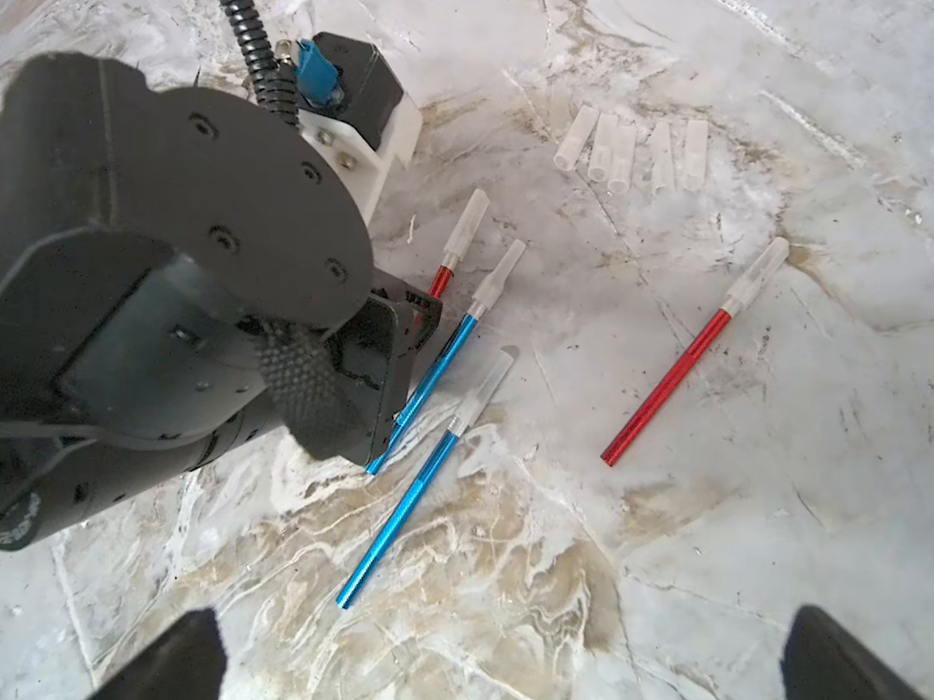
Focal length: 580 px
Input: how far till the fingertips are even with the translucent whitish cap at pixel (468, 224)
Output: 26.6 centimeters.
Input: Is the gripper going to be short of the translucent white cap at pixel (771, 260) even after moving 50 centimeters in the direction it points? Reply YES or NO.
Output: NO.
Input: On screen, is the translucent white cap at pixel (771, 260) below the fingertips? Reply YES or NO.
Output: NO.
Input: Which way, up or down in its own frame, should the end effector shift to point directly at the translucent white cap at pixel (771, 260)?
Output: Down.
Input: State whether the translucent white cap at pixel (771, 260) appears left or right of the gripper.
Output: Right.
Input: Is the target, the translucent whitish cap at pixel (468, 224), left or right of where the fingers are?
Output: Left.
